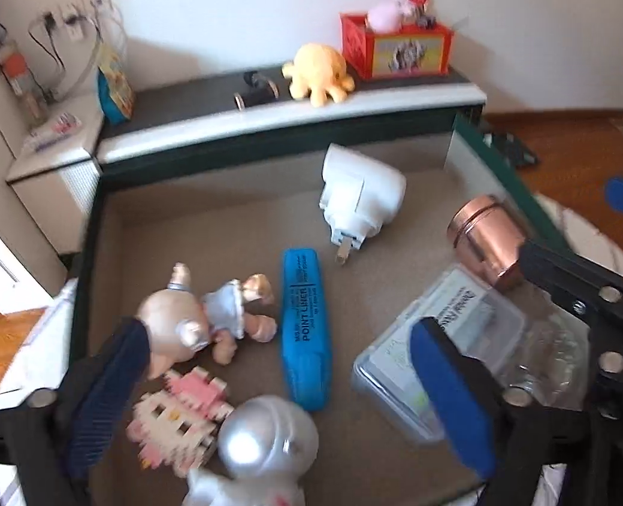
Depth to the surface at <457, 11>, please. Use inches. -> About 43.7in
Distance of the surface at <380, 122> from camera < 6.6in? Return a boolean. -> False
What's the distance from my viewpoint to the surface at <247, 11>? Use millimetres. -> About 961mm
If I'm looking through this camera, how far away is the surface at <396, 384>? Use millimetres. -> About 161mm
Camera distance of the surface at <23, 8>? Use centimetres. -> About 67.9cm
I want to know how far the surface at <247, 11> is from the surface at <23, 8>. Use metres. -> About 0.747m
